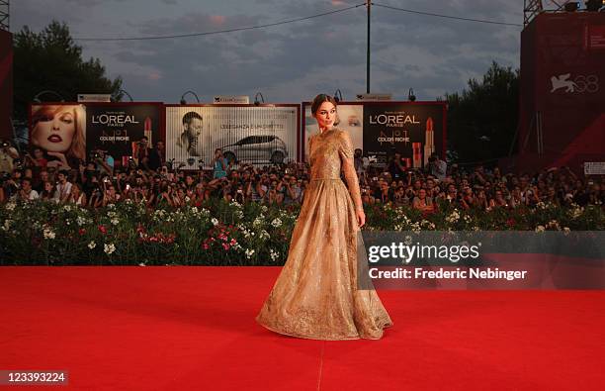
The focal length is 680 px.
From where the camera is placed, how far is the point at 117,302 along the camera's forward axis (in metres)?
6.83

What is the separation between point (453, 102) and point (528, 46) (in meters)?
25.1

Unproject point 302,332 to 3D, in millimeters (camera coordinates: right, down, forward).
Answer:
(4, 1045, 5215)

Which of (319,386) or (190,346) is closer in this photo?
(319,386)

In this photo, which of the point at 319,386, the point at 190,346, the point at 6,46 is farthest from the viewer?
the point at 6,46

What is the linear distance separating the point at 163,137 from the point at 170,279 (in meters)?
14.3

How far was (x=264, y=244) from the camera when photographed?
406 inches

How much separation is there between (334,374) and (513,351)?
1.46 m

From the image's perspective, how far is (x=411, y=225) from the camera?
10508mm

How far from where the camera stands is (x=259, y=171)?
715 inches

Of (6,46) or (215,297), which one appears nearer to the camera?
(215,297)

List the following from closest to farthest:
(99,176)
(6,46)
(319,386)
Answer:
(319,386) < (99,176) < (6,46)

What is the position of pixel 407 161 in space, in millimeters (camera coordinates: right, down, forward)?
(3298, -1053, 21328)

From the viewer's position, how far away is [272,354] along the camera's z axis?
471cm

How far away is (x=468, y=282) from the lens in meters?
8.71

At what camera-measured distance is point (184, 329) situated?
556cm

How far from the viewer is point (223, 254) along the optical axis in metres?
10.3

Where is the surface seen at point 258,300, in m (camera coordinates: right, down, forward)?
(-0.46, 1.09, 7.09)

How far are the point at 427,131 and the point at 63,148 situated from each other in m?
11.7

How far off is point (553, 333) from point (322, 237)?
204cm

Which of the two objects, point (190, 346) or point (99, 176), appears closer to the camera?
point (190, 346)

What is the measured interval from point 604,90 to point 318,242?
68.5ft

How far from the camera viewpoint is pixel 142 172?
16.3 metres
